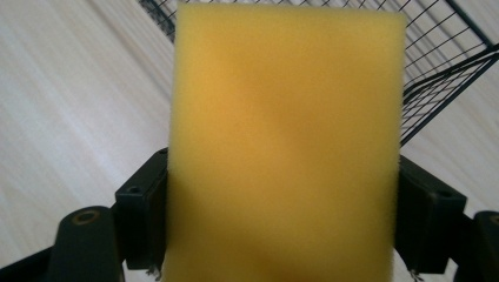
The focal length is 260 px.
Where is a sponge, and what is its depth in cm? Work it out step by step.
Position in the image: (285, 141)
Opposite edges: (170, 141), (398, 151)
Size in the image = √((398 − 170)² + (151 − 141)²) = 228 px
Actual size ≈ 6.4 cm
Distance = focal length × actual size / size in the image = 260 × 6.4 / 228 = 7.3 cm
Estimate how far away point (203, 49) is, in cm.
6.6
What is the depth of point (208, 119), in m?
0.068
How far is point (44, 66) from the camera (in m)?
0.219
